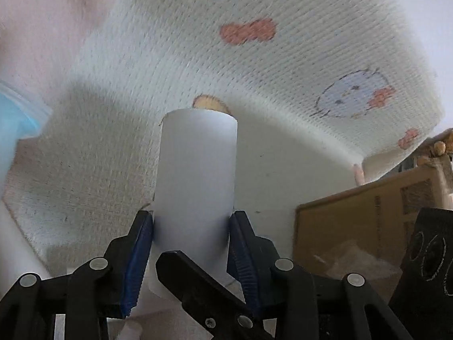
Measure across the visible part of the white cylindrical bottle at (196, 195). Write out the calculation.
Physical span ≈ 4.1 cm
Endpoints: (154, 193), (234, 197)
Apparent span = √((234 − 154)² + (197 − 193)²) = 80 px
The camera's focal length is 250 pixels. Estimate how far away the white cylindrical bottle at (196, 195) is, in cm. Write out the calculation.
Depth = focal length × physical span / apparent span = 250 × 4.1 / 80 = 12.8 cm
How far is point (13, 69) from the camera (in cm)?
15.1
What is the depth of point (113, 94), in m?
0.234
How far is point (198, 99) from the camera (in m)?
0.283
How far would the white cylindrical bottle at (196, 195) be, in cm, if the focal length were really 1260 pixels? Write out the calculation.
Depth = focal length × physical span / apparent span = 1260 × 4.1 / 80 = 64.6 cm
